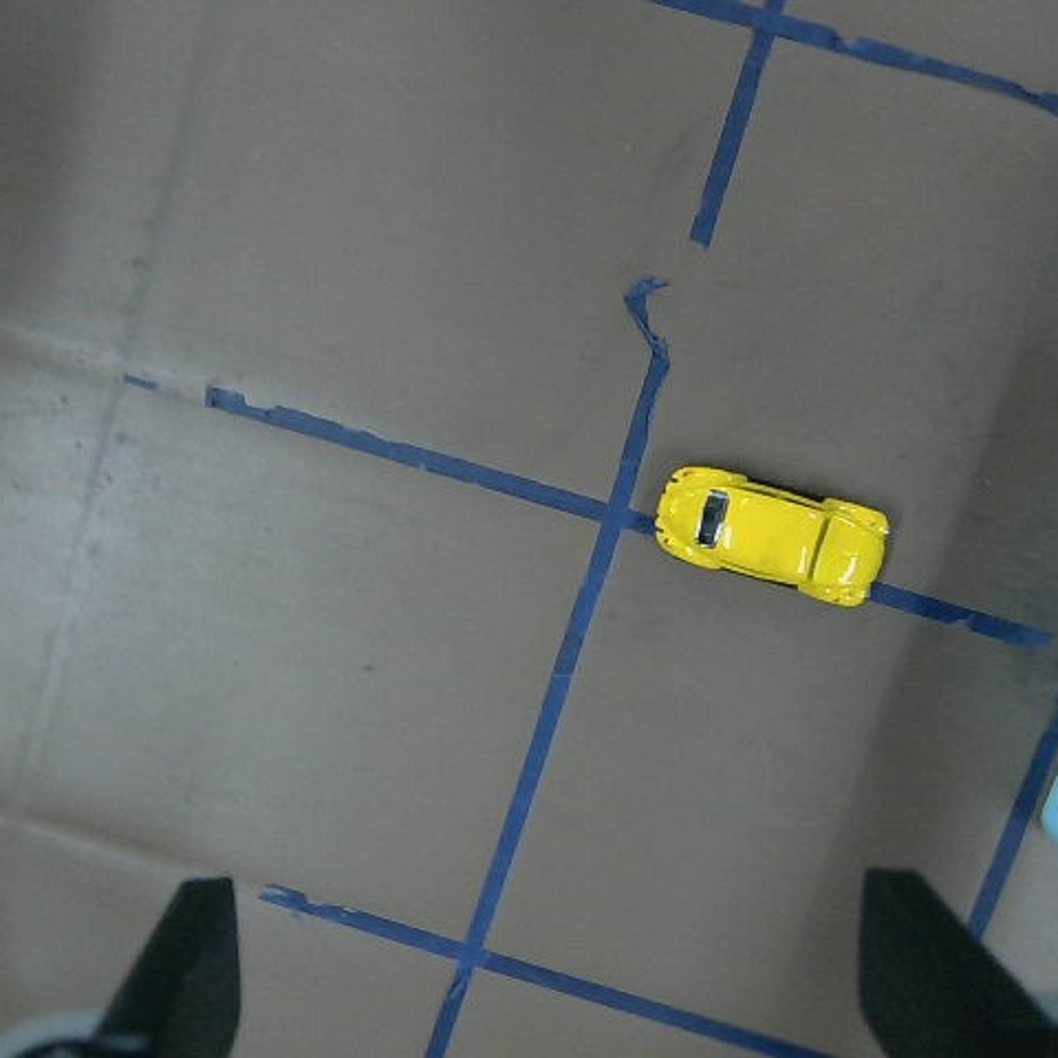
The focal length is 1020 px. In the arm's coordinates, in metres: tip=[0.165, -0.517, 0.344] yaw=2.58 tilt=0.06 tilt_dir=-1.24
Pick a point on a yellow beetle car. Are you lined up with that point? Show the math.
Yellow beetle car: at (724, 519)
Where the gripper would land: (530, 608)
Offset right in the image ≈ 0.092 m
Offset up in the image ≈ 0.044 m
Image right, in the arm's axes = (cos(yaw), sin(yaw)) = (cos(2.58), sin(2.58)) = (-0.846, 0.533)
Image up, in the arm's axes = (-sin(yaw), cos(yaw)) = (-0.533, -0.846)
Move = offset right × image right + offset up × image up = 0.092 × (-0.846, 0.533) + 0.044 × (-0.533, -0.846) = (-0.101, 0.012) m
Goal = tip + move = (0.165, -0.517) + (-0.101, 0.012) = (0.064, -0.505) m
Length of the move = √((-0.101)² + 0.012²) = 0.102 m
Lined up (within 0.02 m)? 0.102 ≥ 0.02, so no
